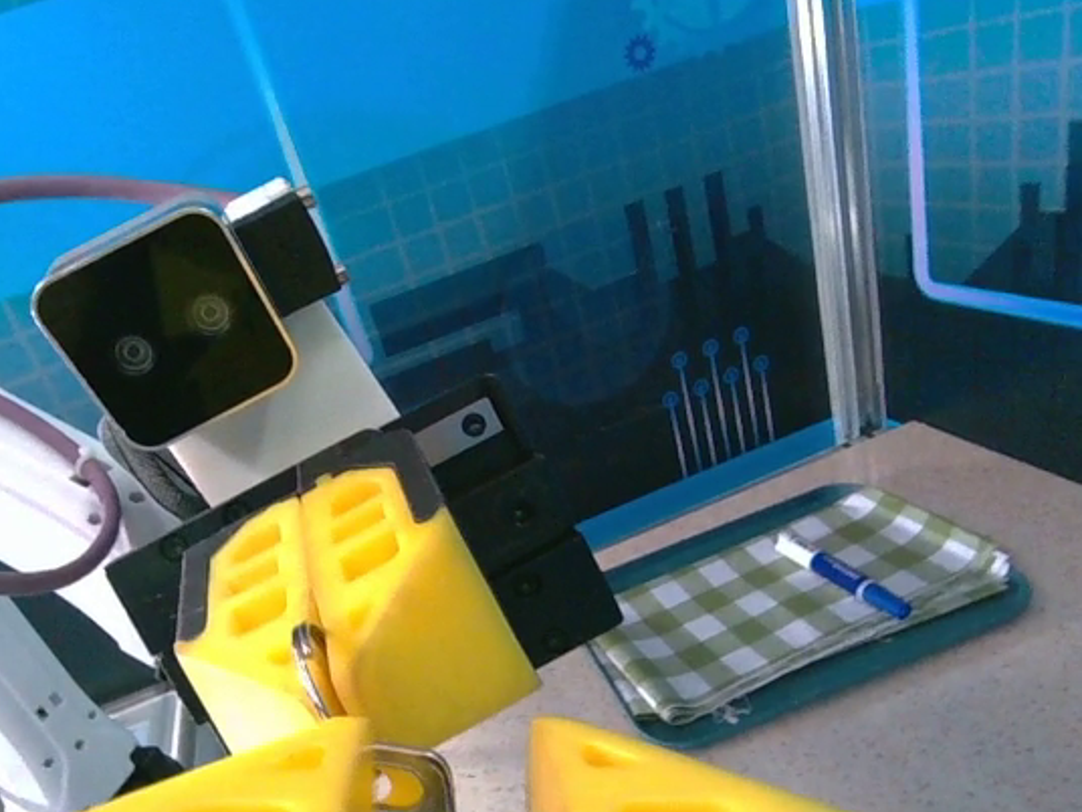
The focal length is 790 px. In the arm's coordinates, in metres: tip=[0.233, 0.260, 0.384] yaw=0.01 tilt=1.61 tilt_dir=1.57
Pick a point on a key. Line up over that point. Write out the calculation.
Key: at (416, 782)
Going straight down, the gripper lands: below the picture
Error right in the picture ≈ -0.007 m
Error up in the picture ≈ 0.005 m
Picture right, in the arm's axes = (cos(yaw), sin(yaw)) = (cos(0.01), sin(0.01)) = (1.000, 0.010)
Picture up, in the arm's axes = (-sin(yaw), cos(yaw)) = (-0.010, 1.000)
Move = error right · picture right + error up · picture up = -0.007 · (1.000, 0.010) + 0.005 · (-0.010, 1.000) = (-0.007, 0.005) m
New position = tip + move = (0.233, 0.260) + (-0.007, 0.005) = (0.226, 0.265) m
Distance to move = √((-0.007)² + 0.005²) = 0.009 m
Lined up already (within 0.02 m)? 0.009 < 0.02, so yes
